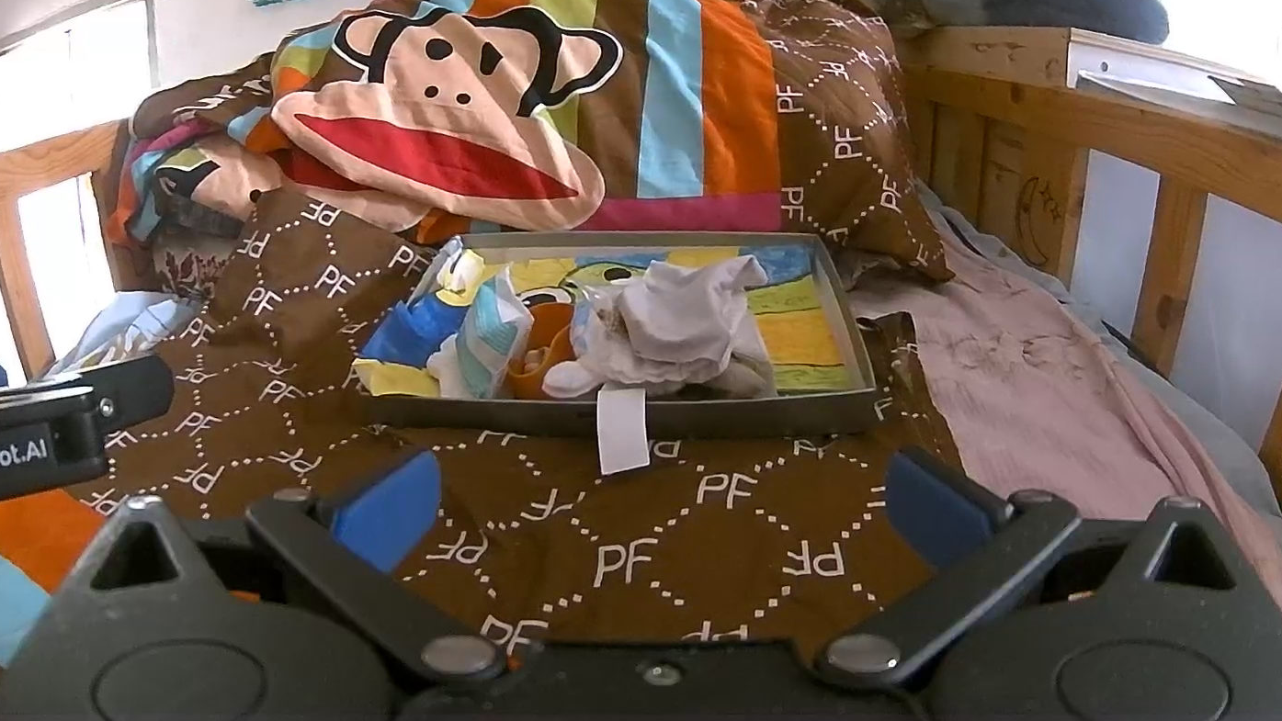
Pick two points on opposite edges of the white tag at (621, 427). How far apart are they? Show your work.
Actual span ≈ 5.2 cm
Edges: (619, 388), (625, 472)
Apparent span = √((625 − 619)² + (472 − 388)²) = 84 px
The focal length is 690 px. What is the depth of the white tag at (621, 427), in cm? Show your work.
Distance = focal length × actual span ÷ apparent span = 690 × 5.2 ÷ 84 = 42.7 cm
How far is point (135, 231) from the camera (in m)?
0.687
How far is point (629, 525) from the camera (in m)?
0.368
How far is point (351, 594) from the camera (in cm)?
6.4
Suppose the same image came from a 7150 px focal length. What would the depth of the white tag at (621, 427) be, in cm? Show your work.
Distance = focal length × actual span ÷ apparent span = 7150 × 5.2 ÷ 84 = 442.6 cm
